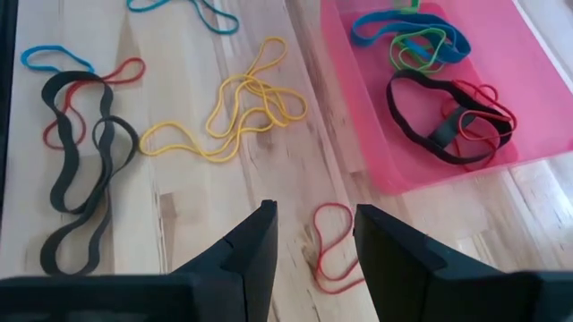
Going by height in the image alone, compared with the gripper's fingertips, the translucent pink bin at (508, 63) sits higher.
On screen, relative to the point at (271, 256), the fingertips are higher.
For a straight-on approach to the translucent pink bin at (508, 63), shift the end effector 9.0 in to the right and 1.8 in up.
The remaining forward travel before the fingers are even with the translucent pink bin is 9.6 in.
